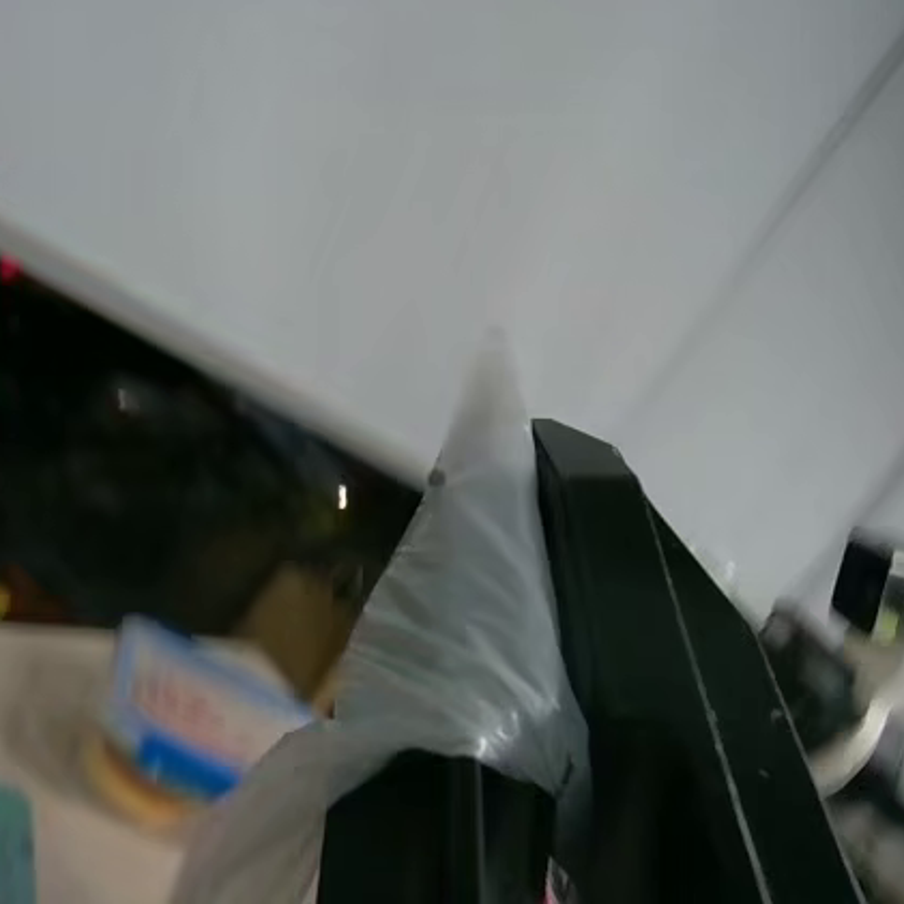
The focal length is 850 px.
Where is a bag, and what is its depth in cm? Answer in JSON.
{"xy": [454, 604], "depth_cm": 6.7}
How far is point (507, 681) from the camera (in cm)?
6.2
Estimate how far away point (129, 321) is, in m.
0.775
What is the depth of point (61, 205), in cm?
68.4
